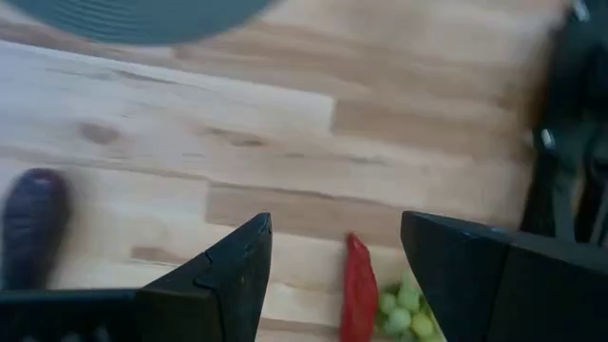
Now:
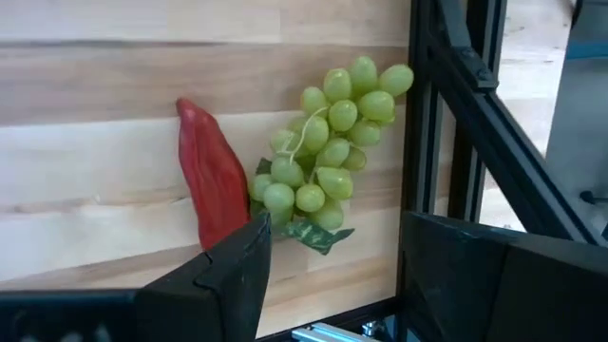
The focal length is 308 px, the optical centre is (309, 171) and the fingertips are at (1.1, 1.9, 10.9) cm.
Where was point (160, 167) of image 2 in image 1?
[325, 270]
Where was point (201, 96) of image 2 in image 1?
[363, 233]
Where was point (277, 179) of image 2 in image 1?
[401, 303]
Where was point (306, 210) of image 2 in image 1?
[417, 332]
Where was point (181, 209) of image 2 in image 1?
[328, 299]
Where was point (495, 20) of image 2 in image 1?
out of view
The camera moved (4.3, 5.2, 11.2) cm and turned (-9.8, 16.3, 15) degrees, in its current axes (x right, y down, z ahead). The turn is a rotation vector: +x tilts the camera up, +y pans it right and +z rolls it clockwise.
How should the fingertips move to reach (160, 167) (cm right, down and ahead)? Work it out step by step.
Same point in image 1: (325, 270)
Lens distortion: small
Corrected for the turn = (325, 270) rotated by (9.8, -16.3, -15) degrees = (256, 220)
Shift in x = 256 - 160 = 96 px
Pixels from centre = 256 - 309 = -53 px
Depth = (focal length * move right - pixels from centre * move ahead) / shift = (308 * 4.3 - (-53) * 11.2) / 96 = (1324.4 - (-593.6)) / 96 = 1918 / 96 = 20.0 cm
Right of the camera = (x - centre x) * depth / focal length = (160 - 309) * 20.0 / 308 = -9.7 cm
Down from the camera = (y - centre y) * depth / focal length = (167 - 171) * 20.0 / 308 = -0.3 cm
Offset = (right, down, depth) - fingertips = (-9.7, -0.3, 20.0) - (1.1, 1.9, 10.9) = (-10.8, -2.2, 9.1) cm
Would closing now pinch that exact spot? no
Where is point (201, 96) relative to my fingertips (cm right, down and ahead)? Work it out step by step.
Same point in image 1: (363, 233)
Lens distortion: small
Corrected for the turn = (363, 233) rotated by (9.8, -16.3, -15) degrees = (282, 175)
Shift in x = 282 - 201 = 81 px
Pixels from centre = 282 - 309 = -27 px
Depth = (focal length * move right - pixels from centre * move ahead) / shift = (308 * 4.3 - (-27) * 11.2) / 81 = (1324.4 - (-302.4)) / 81 = 1626.8 / 81 = 20.1 cm
Right of the camera = (x - centre x) * depth / focal length = (201 - 309) * 20.1 / 308 = -7.0 cm
Down from the camera = (y - centre y) * depth / focal length = (96 - 171) * 20.1 / 308 = -4.9 cm
Offset = (right, down, depth) - fingertips = (-7.0, -4.9, 20.1) - (1.1, 1.9, 10.9) = (-8.1, -6.8, 9.2) cm
Would closing now pinch that exact spot? no
